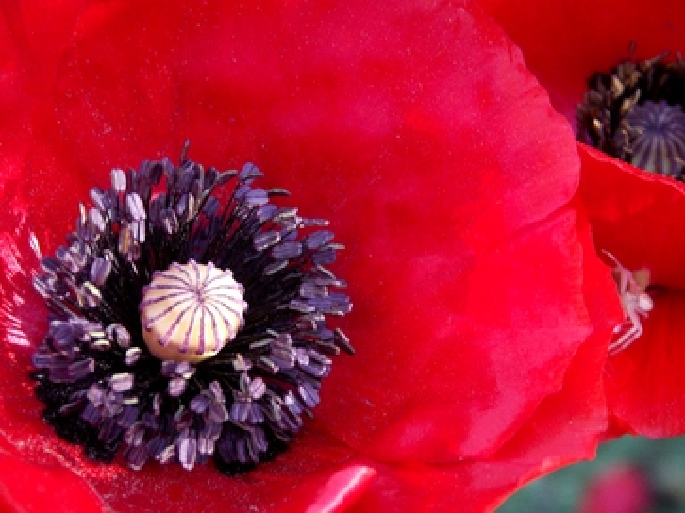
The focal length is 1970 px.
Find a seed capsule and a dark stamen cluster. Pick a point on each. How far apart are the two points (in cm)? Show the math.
Seed capsule: at (191, 312), depth: about 15.9 cm
Dark stamen cluster: at (217, 385), depth: about 16.1 cm
Offset across the image: about 0.6 cm
Depth offset = 16.1 - 15.9 = 0.2 cm
Distance = sqrt(offset across the image^2 + depth offset^2) = sqrt(0.6^2 + 0.2^2) = 0.6 cm
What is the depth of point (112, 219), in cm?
16.6
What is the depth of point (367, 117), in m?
0.166
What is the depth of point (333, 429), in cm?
16.4
